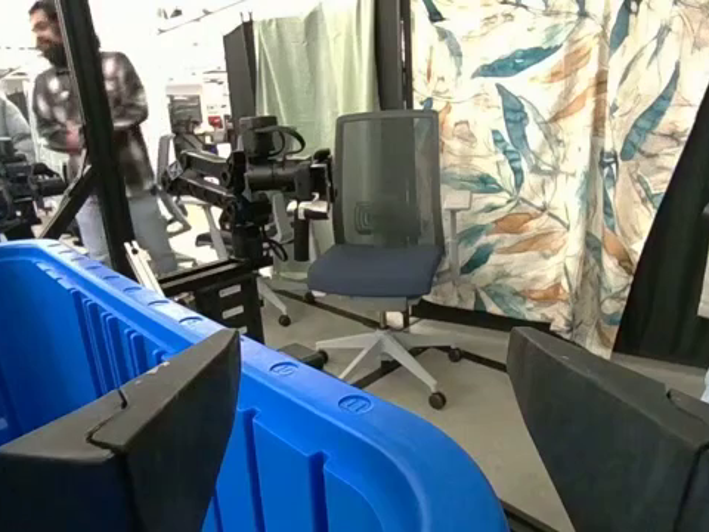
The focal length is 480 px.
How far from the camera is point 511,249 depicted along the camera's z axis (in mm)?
2322

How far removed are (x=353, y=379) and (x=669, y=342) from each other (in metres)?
1.314

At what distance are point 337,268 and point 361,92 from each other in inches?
48.06

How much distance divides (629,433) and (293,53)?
3430mm

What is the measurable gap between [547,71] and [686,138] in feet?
1.990

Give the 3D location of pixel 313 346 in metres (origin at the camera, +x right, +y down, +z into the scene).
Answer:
(-0.213, 0.415, 2.462)

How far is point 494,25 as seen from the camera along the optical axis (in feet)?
6.773

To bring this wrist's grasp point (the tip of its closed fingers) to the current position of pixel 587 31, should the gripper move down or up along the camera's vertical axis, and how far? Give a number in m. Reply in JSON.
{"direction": "up", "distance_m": 0.928}

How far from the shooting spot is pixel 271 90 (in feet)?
10.635

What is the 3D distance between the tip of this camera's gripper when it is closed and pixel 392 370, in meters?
2.176

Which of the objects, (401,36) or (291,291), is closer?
(401,36)

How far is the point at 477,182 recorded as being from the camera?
230.7 cm

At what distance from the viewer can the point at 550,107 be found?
6.641ft

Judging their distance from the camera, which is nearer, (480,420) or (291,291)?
(480,420)

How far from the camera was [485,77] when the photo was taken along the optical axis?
84.39 inches

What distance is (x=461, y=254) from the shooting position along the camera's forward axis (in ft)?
8.096

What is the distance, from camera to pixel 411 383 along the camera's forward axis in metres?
2.114

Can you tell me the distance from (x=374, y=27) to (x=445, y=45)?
1.693ft

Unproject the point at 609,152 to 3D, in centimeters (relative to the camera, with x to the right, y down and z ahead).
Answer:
(97.3, -43.2, 185.1)

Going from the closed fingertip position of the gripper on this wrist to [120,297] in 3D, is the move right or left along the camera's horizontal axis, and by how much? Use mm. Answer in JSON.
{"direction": "left", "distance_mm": 125}

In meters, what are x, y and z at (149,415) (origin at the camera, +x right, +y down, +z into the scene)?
(-0.028, 0.020, 0.064)

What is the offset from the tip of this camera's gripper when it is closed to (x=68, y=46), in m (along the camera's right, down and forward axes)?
(-0.424, -0.340, 0.571)

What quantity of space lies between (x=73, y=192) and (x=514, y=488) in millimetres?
1484

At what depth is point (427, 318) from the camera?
269.0 cm

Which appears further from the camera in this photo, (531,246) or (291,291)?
(291,291)
